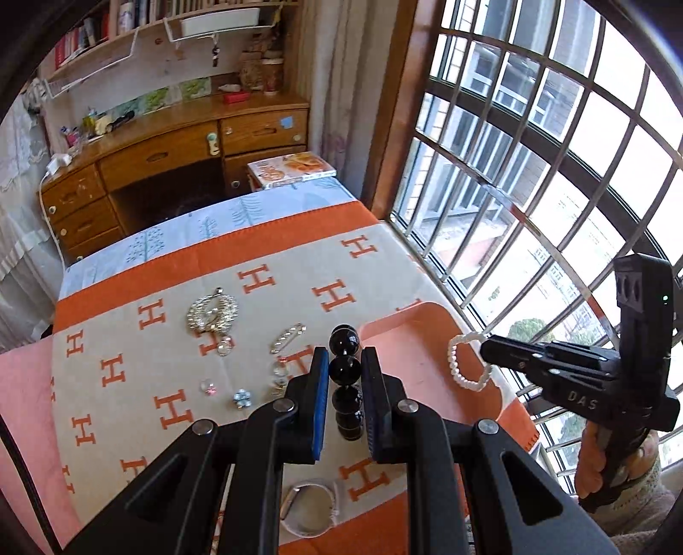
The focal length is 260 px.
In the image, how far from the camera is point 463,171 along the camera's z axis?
0.627m

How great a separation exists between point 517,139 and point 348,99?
0.624 meters

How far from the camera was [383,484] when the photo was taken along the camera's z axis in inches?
8.90

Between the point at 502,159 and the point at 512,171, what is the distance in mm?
44

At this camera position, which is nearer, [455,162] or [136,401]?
[136,401]

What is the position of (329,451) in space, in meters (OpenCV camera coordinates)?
(-0.011, 0.175, 0.245)

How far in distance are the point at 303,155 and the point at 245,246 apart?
580 mm

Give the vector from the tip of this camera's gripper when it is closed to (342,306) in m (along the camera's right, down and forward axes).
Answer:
(0.003, -0.012, 0.228)

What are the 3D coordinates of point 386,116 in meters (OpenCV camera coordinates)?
(0.150, -0.553, 0.696)

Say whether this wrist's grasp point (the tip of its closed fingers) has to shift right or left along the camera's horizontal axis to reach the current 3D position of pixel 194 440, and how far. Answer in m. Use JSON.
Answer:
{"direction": "left", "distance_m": 0.041}

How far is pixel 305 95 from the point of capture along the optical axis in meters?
0.798

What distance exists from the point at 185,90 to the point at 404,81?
1075 mm

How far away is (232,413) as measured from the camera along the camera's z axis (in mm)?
256

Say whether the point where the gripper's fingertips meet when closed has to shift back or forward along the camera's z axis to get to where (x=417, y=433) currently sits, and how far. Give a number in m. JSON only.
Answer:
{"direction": "back", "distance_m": 0.067}

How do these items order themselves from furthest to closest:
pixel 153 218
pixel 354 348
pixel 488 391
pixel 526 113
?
pixel 153 218
pixel 526 113
pixel 488 391
pixel 354 348

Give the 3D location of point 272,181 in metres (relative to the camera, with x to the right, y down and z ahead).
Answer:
(-0.197, -0.314, 0.702)

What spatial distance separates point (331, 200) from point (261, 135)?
0.568 metres

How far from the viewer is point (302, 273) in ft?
1.268

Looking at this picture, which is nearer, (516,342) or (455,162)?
(516,342)

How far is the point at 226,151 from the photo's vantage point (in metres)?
0.807

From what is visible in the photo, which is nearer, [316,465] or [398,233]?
[316,465]

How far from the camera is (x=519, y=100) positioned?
1.260ft

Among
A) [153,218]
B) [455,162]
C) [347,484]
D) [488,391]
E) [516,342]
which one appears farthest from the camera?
[153,218]

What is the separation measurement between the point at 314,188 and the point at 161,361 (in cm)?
43.5

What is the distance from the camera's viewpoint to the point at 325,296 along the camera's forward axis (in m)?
0.365

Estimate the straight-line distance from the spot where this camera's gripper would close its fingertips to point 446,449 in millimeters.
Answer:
80

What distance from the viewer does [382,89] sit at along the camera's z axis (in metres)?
0.652
